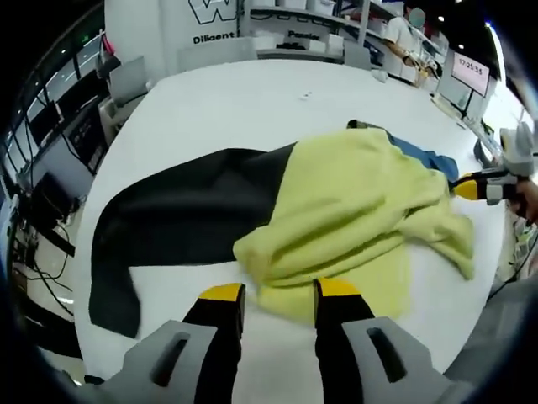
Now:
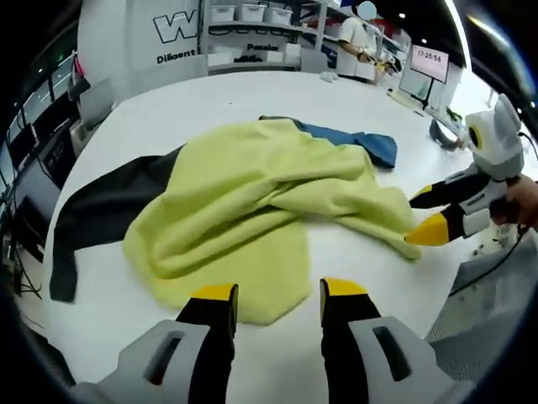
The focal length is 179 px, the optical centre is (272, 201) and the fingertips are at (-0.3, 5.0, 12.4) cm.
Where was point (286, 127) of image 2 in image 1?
[384, 139]
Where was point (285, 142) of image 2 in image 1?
[390, 158]
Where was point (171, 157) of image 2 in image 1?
[279, 157]
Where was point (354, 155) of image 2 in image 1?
[442, 182]
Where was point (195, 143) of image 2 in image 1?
[310, 144]
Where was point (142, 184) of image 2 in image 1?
[235, 186]
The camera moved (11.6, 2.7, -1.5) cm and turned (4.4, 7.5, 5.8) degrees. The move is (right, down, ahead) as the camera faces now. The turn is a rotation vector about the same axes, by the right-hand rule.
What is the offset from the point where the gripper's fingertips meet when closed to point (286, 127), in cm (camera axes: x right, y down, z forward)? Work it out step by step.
In image 1: (384, 139)
Lens distortion: too large to triangulate
Estimated depth ≈ 28.7 cm
Right of the camera ≈ 2.3 cm
Down from the camera ≈ -12.7 cm
From the fingertips = (right, down, depth) − fingertips = (2.3, -12.7, 28.7) − (-0.3, 5.0, 12.4) = (2.6, -17.7, 16.3) cm
Between the fingers? no
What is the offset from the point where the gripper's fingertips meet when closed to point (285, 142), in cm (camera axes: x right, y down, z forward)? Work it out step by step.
In image 1: (390, 158)
Lens distortion: too large to triangulate
Estimated depth ≈ 27.7 cm
Right of the camera ≈ 2.0 cm
Down from the camera ≈ -9.6 cm
From the fingertips = (right, down, depth) − fingertips = (2.0, -9.6, 27.7) − (-0.3, 5.0, 12.4) = (2.3, -14.6, 15.3) cm
Between the fingers? no
